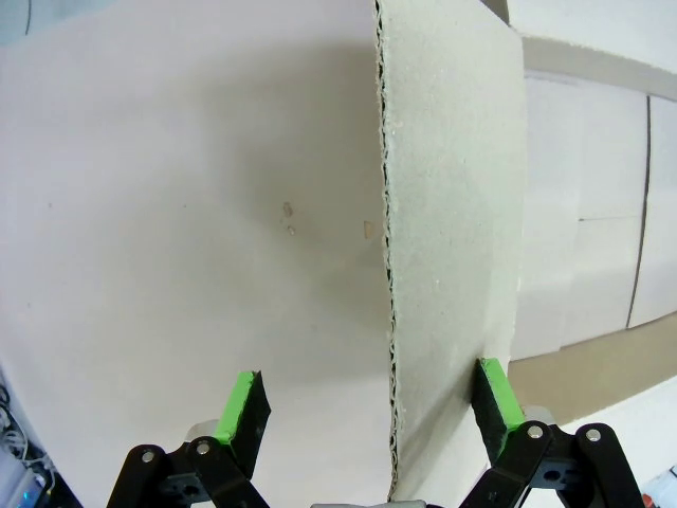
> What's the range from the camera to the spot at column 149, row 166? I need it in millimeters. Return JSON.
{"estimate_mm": 239}
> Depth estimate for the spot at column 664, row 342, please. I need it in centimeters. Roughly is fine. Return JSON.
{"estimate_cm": 29}
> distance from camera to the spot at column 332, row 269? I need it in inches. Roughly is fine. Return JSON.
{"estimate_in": 11}
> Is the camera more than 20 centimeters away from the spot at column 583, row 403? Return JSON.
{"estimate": true}
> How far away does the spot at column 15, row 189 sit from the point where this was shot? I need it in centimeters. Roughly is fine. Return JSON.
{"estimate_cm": 23}
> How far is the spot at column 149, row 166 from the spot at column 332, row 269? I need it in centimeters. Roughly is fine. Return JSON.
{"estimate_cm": 15}
